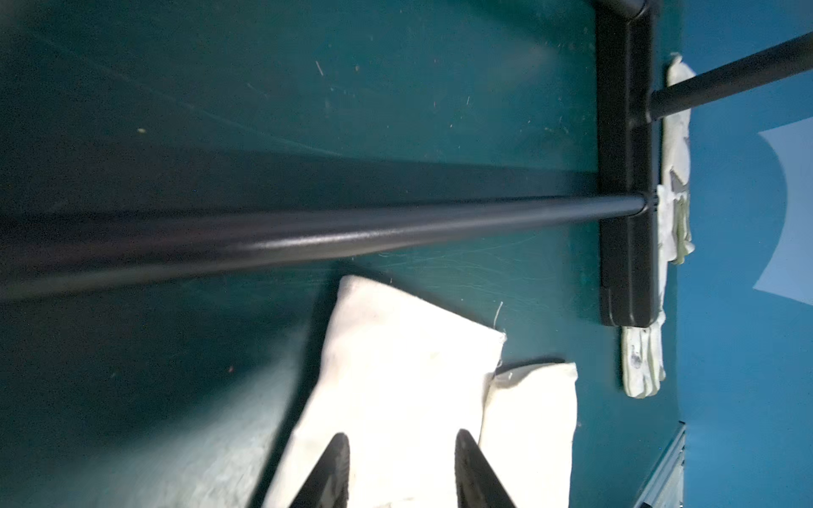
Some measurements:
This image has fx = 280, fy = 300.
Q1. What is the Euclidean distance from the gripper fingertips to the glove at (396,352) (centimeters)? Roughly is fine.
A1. 6

